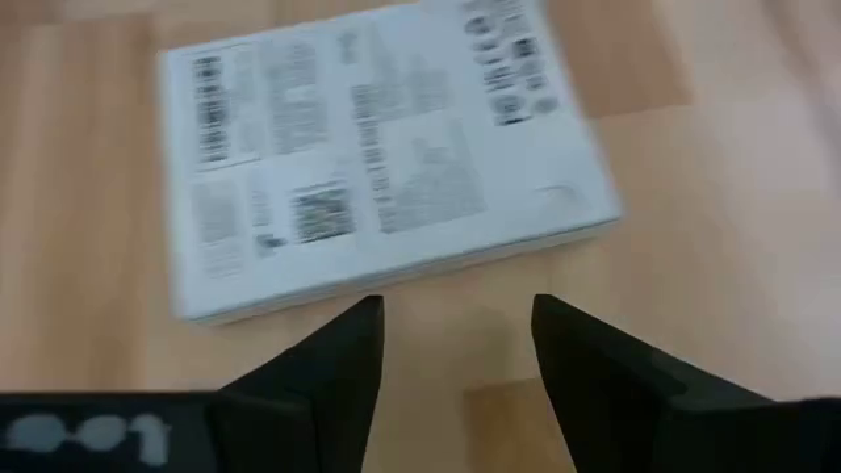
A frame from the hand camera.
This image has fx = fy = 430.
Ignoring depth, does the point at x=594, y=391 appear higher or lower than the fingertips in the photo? lower
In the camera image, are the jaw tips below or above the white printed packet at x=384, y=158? below
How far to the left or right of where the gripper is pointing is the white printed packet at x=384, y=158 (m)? 0.021 m left
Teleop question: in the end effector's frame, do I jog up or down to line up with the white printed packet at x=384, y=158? up
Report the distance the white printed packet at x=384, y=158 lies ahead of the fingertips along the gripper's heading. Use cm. about 1.8 cm
